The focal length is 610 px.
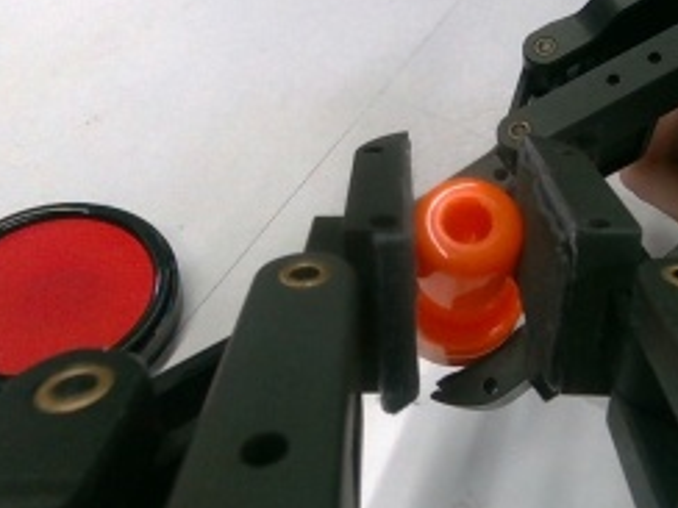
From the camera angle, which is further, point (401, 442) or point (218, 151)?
point (218, 151)

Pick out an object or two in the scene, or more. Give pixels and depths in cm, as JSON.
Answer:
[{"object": "orange stamp", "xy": [468, 270], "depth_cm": 9.8}]

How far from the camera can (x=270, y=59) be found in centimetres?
28.4

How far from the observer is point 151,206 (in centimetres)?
22.8

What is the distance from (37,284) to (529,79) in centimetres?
15.3

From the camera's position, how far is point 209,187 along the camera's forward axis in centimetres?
23.6

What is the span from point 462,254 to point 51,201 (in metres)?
0.177

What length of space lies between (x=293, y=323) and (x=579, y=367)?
43 millimetres

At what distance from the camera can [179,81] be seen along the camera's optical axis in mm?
270

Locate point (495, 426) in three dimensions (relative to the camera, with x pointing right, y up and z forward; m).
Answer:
(0.049, -0.054, 0.183)

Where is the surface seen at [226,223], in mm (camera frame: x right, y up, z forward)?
(-40, 11, 226)

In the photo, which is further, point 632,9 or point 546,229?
point 632,9

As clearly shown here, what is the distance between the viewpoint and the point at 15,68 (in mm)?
268

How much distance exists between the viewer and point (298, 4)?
31.4 cm

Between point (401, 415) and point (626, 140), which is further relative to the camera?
point (401, 415)

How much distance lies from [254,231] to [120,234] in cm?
4.4

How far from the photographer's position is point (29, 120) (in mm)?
251

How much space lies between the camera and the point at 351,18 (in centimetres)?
31.0
